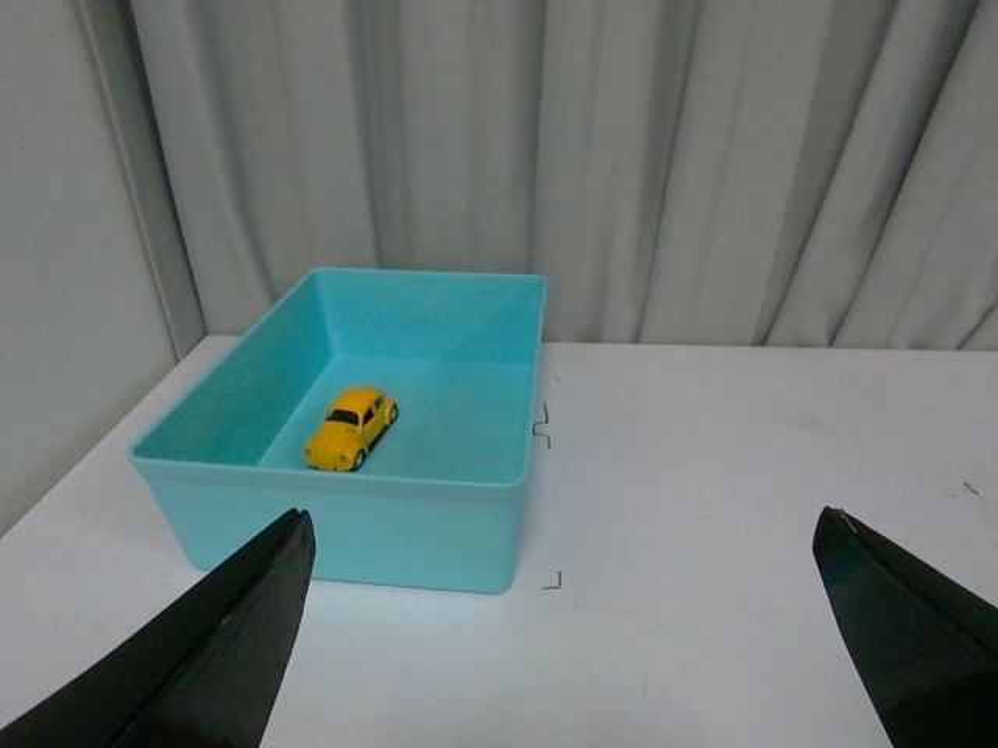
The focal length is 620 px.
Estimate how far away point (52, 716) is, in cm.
6.0
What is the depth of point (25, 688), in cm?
34.5
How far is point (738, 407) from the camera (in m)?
0.622
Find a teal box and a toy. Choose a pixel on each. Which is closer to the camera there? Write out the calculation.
Teal box: at (479, 354), depth ≈ 63.2 cm
Toy: at (362, 412), depth ≈ 49.1 cm
Depths: 49.1 < 63.2
Answer: toy
